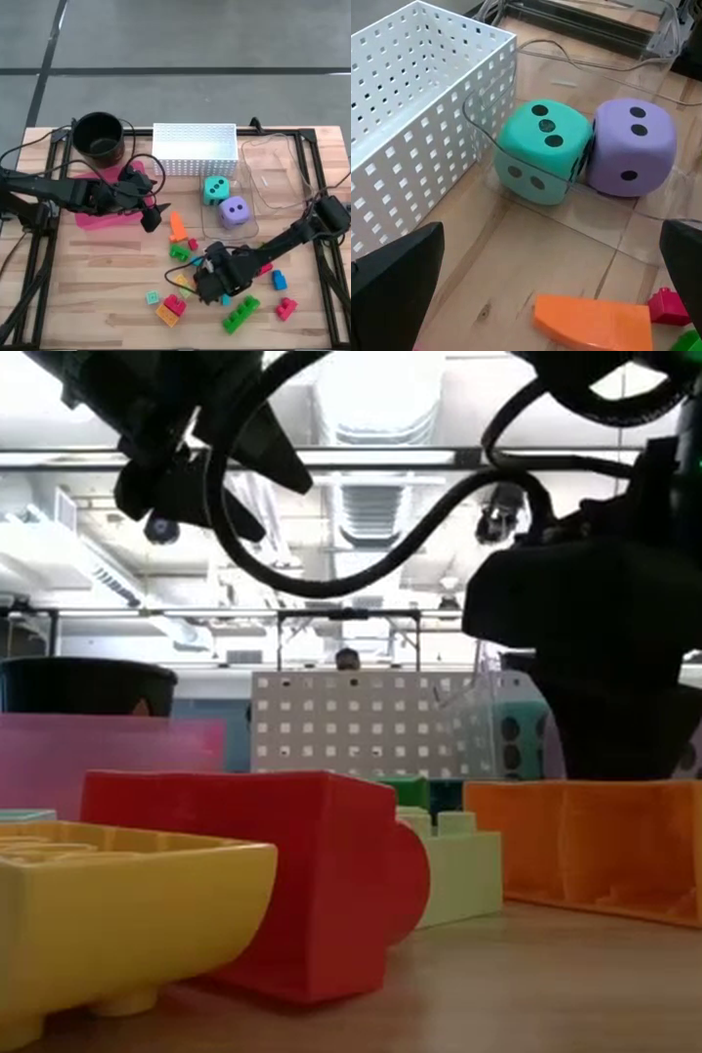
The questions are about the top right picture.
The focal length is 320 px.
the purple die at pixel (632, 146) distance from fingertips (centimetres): 22.5
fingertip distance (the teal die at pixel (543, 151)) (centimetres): 18.8
